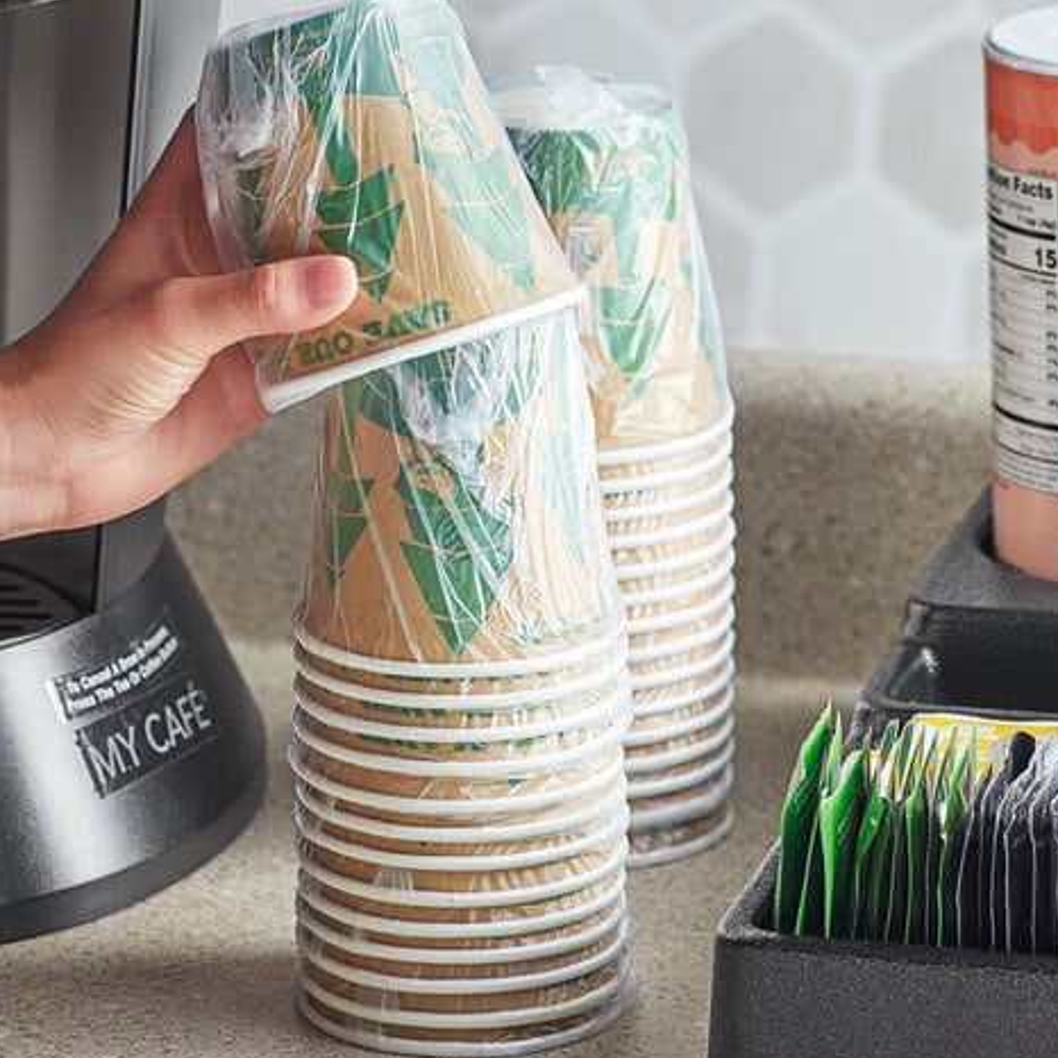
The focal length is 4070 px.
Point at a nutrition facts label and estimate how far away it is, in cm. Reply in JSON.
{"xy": [1027, 330], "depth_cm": 117.3}
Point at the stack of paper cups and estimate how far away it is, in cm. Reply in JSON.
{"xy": [645, 430], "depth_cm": 117.6}
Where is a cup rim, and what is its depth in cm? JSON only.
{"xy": [468, 1045], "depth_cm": 107.3}
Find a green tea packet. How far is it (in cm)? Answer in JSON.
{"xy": [800, 825], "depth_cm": 102.3}
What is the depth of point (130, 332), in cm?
104.2
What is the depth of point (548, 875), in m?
1.07
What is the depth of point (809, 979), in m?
1.01
